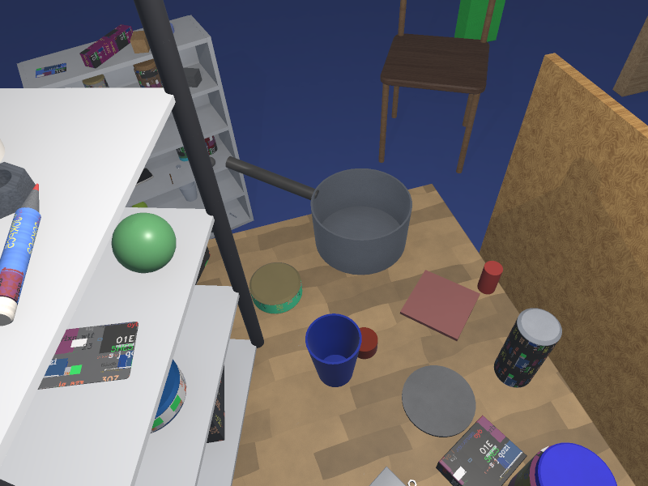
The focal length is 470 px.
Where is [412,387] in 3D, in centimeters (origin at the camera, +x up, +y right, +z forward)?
(-20.7, 12.7, 66.9)

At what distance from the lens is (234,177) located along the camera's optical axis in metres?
2.028

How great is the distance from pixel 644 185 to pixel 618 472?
1.286ft

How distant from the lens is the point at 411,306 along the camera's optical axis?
0.753 m

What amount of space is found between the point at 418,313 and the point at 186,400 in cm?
38.3

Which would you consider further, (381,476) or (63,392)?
(381,476)

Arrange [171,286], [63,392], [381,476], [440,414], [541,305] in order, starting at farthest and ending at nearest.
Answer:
[541,305]
[440,414]
[381,476]
[171,286]
[63,392]

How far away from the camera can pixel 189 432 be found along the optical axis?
496mm

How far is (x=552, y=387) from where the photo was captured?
664 millimetres

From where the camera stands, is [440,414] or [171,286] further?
[440,414]

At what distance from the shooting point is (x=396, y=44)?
216.3 centimetres

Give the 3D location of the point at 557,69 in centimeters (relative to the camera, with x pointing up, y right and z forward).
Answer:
(29.0, 39.0, 78.2)

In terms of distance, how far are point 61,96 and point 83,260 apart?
0.632 feet

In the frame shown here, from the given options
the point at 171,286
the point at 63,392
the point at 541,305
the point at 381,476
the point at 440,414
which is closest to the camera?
the point at 63,392

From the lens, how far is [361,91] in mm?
2748

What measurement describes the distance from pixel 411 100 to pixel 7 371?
105.34 inches

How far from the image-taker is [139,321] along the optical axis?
41.7 cm

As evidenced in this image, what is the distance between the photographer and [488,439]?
595 millimetres

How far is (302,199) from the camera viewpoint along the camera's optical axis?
2192 millimetres

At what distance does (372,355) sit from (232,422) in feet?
0.727

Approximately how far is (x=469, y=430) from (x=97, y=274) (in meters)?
0.482

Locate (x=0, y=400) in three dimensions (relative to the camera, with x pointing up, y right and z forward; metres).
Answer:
(-0.075, -0.154, 0.222)

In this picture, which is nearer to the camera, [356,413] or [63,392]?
[63,392]
